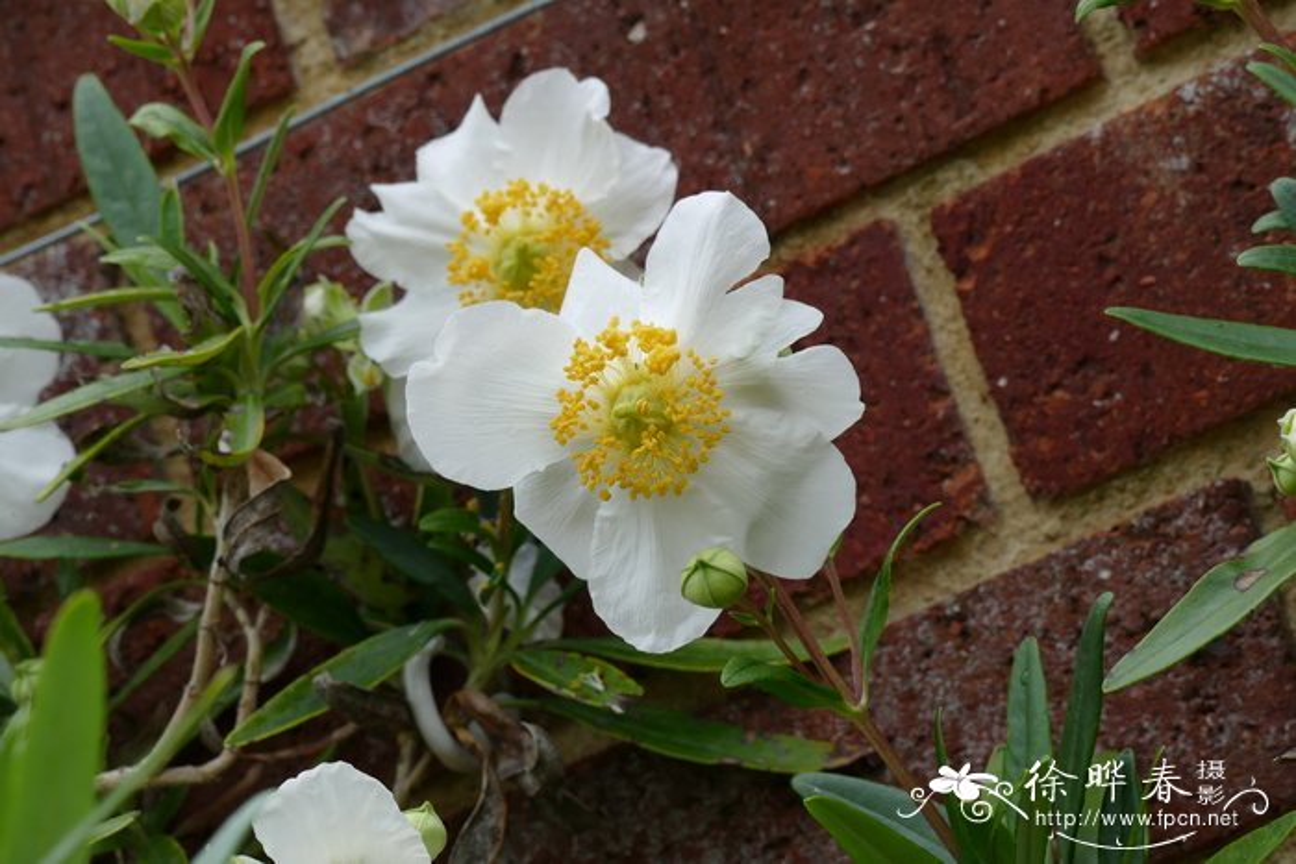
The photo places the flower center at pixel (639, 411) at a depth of 0.448 m.
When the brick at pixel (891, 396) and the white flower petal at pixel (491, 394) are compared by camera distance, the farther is the brick.
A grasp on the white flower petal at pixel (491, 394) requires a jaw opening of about 0.032 m.
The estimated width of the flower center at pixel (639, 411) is 0.030 m.
